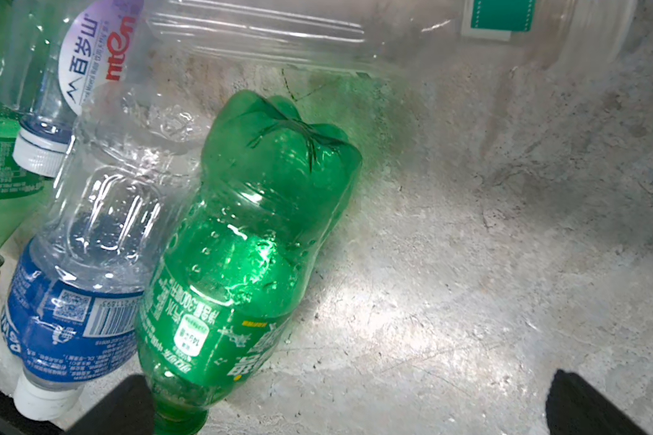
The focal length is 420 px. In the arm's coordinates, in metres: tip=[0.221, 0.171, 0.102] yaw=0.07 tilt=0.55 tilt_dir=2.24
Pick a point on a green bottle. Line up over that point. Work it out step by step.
Green bottle: at (252, 257)
Spot straight below the gripper: (414, 274)
Offset right in the image ≈ -0.049 m
Offset up in the image ≈ 0.015 m
Image right, in the arm's axes = (cos(yaw), sin(yaw)) = (cos(0.07), sin(0.07)) = (0.998, 0.070)
Image up, in the arm's axes = (-sin(yaw), cos(yaw)) = (-0.070, 0.998)
Move = offset right · image right + offset up · image up = -0.049 · (0.998, 0.070) + 0.015 · (-0.070, 0.998) = (-0.050, 0.012) m
New position = tip + move = (0.221, 0.171) + (-0.050, 0.012) = (0.171, 0.183) m
Length of the move = √((-0.050)² + 0.012²) = 0.051 m
Lined up to begin with (within 0.02 m)? 0.051 ≥ 0.02, so no
